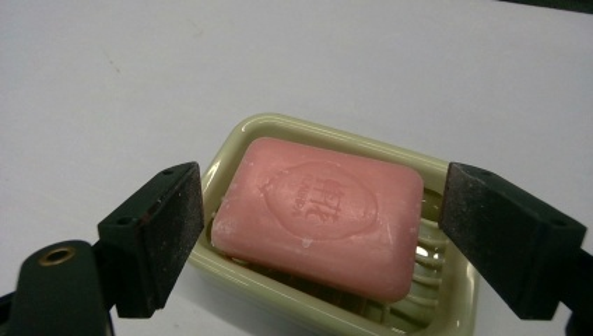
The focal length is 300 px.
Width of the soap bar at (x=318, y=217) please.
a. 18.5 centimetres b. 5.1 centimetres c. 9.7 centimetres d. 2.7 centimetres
b
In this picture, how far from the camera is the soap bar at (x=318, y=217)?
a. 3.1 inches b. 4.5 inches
b
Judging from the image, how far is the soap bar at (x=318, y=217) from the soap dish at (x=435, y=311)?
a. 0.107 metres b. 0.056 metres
b
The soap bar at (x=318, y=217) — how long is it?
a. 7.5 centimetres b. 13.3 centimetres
a
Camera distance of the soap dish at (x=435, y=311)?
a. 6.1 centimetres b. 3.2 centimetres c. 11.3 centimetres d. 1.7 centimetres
c
